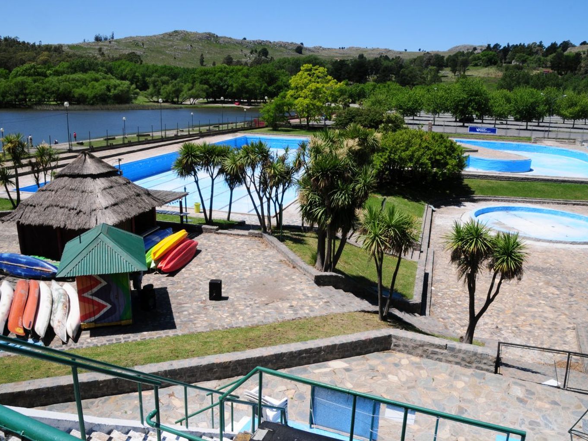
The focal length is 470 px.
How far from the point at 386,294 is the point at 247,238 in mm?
6888

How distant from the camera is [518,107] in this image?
6908cm

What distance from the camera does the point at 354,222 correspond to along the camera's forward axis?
17.2 m

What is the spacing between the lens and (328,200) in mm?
16935

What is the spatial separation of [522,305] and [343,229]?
26.2ft

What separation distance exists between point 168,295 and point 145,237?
5112mm

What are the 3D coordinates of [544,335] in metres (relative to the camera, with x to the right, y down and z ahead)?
(8.64, 3.97, 16.45)

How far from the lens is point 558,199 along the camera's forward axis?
36.0 metres

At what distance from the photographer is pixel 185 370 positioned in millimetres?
10375

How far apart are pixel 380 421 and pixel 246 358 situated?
145 inches

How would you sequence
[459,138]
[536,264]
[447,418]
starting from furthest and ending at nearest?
[459,138]
[536,264]
[447,418]

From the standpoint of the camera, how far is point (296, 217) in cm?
2792

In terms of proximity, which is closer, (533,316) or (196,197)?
(533,316)

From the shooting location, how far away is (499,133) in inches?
2522

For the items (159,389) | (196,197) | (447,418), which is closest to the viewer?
(447,418)

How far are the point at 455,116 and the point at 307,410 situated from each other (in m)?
74.4

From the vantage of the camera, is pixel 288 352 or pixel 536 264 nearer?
pixel 288 352

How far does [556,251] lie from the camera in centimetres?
2532

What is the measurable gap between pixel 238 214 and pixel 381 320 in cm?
1425

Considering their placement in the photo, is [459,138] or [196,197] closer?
[196,197]

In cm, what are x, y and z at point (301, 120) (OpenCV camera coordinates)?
(122, -1554, 7339)

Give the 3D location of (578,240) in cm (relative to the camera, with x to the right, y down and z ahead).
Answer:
(1646, 115, 2759)

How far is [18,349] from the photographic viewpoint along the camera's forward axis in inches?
140
